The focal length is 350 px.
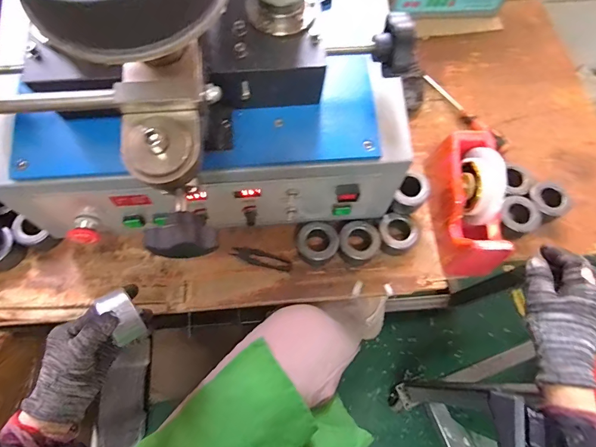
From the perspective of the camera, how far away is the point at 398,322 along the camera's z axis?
3.760 feet

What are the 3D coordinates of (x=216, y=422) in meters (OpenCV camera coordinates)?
(-0.106, 0.257, 0.454)

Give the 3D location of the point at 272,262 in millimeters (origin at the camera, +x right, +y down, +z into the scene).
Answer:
(-40, 60, 546)

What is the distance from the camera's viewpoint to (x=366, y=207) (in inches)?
20.18

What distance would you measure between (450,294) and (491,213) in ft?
2.292

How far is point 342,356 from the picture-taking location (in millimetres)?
569

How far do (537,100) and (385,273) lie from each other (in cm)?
45.2

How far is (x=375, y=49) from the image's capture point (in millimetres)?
383

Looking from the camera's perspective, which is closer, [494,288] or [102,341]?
[102,341]

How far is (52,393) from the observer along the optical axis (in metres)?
0.354

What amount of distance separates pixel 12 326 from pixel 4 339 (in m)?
0.018

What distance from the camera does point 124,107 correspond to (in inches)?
11.07

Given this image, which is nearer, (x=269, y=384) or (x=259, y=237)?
(x=269, y=384)

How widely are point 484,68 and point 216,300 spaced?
26.01 inches

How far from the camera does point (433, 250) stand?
1.859ft

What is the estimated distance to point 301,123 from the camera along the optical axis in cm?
41.8

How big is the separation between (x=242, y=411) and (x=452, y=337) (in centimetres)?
84.6

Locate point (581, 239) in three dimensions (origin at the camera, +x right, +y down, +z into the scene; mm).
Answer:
(440, 25, 569)

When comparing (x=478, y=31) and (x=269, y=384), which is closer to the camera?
(x=269, y=384)

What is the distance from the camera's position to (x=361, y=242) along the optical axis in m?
0.565

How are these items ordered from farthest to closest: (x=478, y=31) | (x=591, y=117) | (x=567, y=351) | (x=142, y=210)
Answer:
(x=478, y=31)
(x=591, y=117)
(x=142, y=210)
(x=567, y=351)

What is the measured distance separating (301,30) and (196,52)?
12.1 cm

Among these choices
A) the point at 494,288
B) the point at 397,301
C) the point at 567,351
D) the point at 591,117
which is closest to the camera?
the point at 567,351
